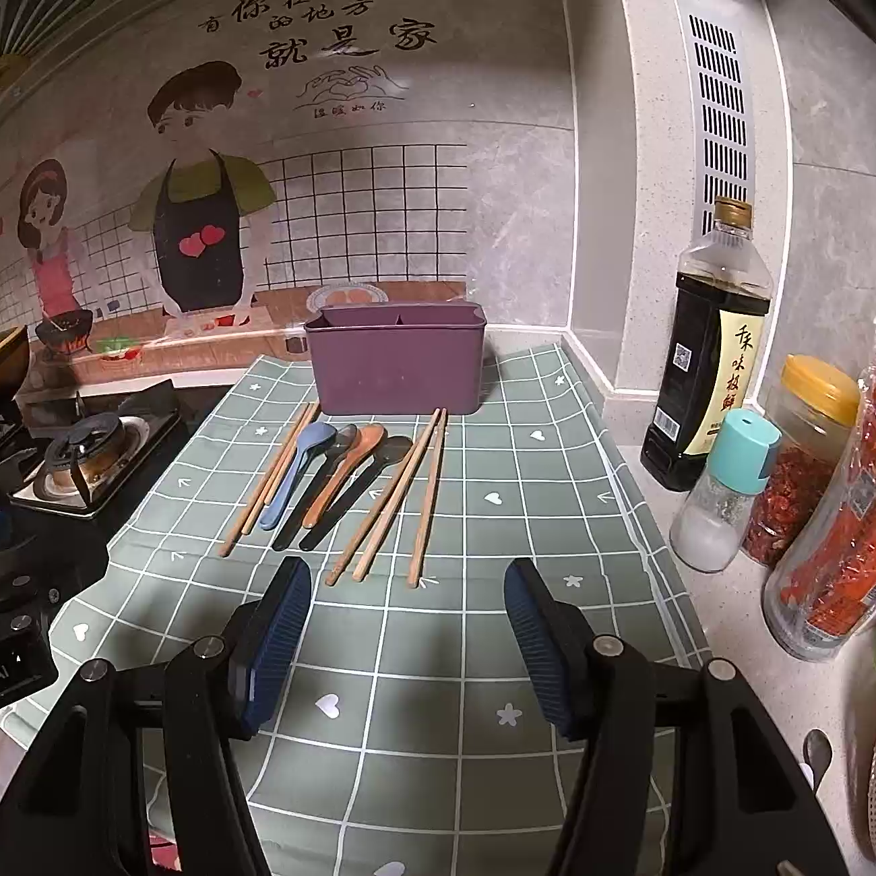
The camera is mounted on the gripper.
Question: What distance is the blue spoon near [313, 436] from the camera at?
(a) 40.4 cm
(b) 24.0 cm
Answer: a

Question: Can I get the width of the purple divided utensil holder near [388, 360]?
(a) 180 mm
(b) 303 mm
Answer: a

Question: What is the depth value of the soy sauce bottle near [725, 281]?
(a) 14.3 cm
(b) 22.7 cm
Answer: b

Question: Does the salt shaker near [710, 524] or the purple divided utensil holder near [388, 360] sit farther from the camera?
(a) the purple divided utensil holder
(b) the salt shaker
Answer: a

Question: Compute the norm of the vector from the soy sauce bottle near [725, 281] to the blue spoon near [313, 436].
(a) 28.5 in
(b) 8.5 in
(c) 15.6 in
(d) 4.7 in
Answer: c

